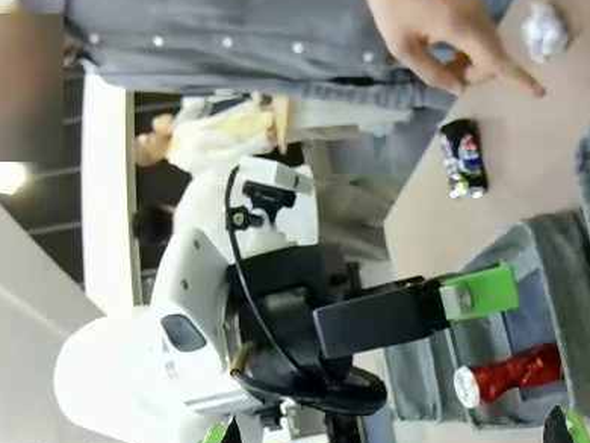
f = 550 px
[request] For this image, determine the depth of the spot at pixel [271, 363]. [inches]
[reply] 12.7 inches
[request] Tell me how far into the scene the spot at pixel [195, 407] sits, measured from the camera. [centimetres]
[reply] 33.5 centimetres
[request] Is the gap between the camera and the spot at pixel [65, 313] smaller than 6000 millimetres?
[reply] Yes
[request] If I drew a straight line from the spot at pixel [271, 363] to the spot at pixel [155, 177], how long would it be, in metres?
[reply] 6.769 metres
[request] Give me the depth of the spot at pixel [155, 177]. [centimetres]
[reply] 683.1 centimetres
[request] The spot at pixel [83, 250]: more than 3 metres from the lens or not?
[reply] Yes
